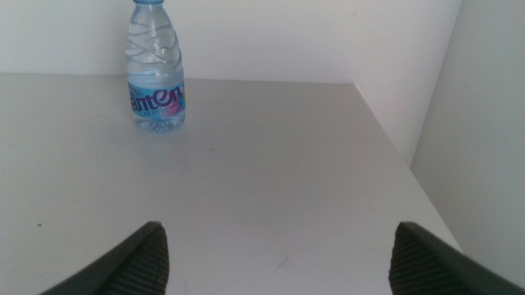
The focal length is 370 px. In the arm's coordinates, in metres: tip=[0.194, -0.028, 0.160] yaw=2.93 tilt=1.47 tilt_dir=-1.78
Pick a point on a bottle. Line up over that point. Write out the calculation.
Bottle: at (153, 65)
Going straight down, the gripper lands: below the image
Gap right in the image ≈ -0.134 m
Gap up in the image ≈ 0.336 m
Image right, in the arm's axes = (cos(yaw), sin(yaw)) = (cos(2.93), sin(2.93)) = (-0.978, 0.210)
Image up, in the arm's axes = (-sin(yaw), cos(yaw)) = (-0.210, -0.978)
Move = gap right × image right + gap up × image up = -0.134 × (-0.978, 0.210) + 0.336 × (-0.210, -0.978) = (0.060, -0.357) m
Goal = tip + move = (0.194, -0.028) + (0.060, -0.357) = (0.254, -0.385) m
Length of the move = √(0.060² + (-0.357)²) = 0.362 m
Lined up to begin with (within 0.02 m)? 0.362 ≥ 0.02, so no
